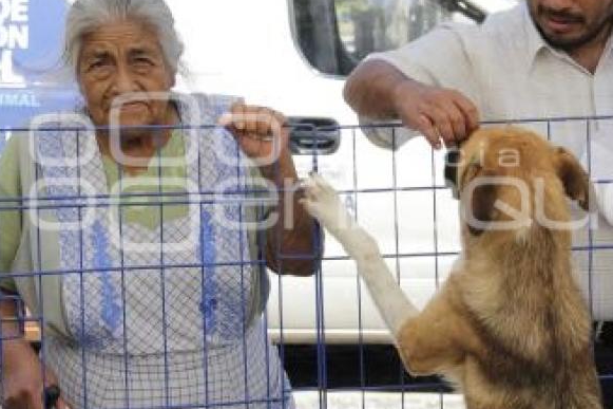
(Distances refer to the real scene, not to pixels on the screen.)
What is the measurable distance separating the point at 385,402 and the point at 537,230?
4082mm

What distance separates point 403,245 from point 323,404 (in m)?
3.52

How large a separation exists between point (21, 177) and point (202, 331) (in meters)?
0.58

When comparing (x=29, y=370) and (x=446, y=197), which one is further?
(x=446, y=197)

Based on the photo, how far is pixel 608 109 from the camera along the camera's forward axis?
3.81m

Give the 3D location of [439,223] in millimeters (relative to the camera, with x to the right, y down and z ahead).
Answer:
(571, 82, 6172)

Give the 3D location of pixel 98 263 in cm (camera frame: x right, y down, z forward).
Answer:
(-50, 14, 345)

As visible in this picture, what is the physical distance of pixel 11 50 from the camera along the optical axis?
25.8 feet

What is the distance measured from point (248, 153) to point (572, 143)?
0.90 m

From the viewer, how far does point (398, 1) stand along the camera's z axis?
823cm

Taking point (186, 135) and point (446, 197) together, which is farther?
point (446, 197)

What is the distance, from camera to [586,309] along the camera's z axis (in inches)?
139

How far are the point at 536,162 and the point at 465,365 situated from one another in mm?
514

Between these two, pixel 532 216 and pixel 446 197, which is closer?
pixel 532 216

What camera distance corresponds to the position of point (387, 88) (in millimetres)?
3628

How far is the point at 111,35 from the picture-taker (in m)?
3.59

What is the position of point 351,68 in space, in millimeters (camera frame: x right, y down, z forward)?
(255, -765, 8067)

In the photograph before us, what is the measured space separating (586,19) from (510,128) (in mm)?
452

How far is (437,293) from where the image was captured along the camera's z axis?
355 cm

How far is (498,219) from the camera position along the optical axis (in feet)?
11.4

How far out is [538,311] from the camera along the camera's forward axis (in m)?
3.44
